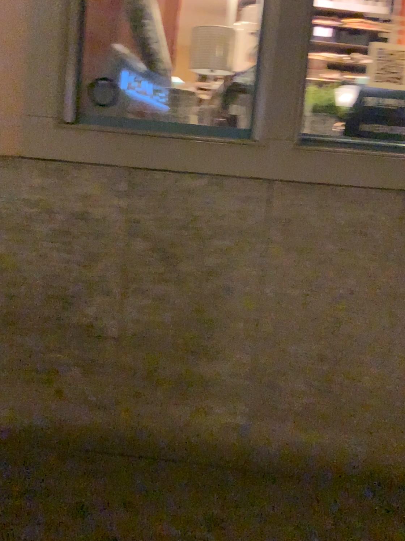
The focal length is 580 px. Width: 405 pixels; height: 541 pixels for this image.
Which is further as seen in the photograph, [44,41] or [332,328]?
[332,328]

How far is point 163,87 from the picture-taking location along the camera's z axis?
2625 mm

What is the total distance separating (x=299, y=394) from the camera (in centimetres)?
265

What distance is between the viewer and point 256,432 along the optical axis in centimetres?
266

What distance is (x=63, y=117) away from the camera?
2.41m

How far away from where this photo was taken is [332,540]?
7.46ft

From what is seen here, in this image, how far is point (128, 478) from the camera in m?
2.43

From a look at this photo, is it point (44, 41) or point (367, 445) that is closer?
point (44, 41)

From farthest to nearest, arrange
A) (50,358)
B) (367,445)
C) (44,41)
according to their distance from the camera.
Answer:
(367,445), (50,358), (44,41)

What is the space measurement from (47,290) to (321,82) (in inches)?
72.1

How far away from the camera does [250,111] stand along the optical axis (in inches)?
106

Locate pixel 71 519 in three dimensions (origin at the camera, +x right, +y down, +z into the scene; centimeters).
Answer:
(-47, 89, 212)

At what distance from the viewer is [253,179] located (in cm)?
250

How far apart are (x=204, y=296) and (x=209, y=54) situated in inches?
44.5

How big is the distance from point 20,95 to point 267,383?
64.9 inches

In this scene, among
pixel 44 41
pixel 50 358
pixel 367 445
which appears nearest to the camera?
pixel 44 41

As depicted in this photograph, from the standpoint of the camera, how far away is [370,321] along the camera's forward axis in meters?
2.63

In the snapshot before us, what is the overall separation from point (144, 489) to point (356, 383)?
40.9 inches

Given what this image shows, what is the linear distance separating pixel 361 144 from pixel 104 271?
129cm

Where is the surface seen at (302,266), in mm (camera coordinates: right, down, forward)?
(441, -19, 2567)

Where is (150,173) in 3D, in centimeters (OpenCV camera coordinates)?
(-22, -41, 246)

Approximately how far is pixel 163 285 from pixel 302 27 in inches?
49.4
